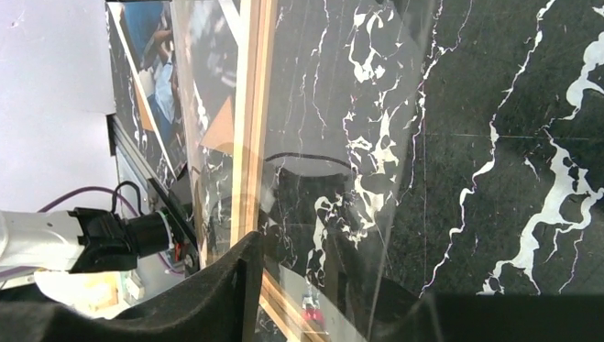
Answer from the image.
Query: How far does the camera sit from the surface at (41, 121), in inches? Return JSON.
Result: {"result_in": 28.6}
Query: Ranking the surface at (189, 259) and the surface at (33, 155) by distance from the camera, which comes out farther? Return JSON.
Result: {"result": "surface at (33, 155)"}
Query: Who's closer to the camera, the surface at (226, 38) or the surface at (582, 109)? Return JSON.
Result: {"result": "surface at (582, 109)"}
Query: Along the viewing direction, how far away is the surface at (541, 235), in inches? Return JSON.
Result: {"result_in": 7.0}
Query: What is the distance between the camera and the surface at (518, 76), in inches? Return JSON.
Result: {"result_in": 6.8}
Query: Tell me the distance between the surface at (189, 259) and the surface at (226, 38). [inches] Return JSON.
Result: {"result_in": 13.9}
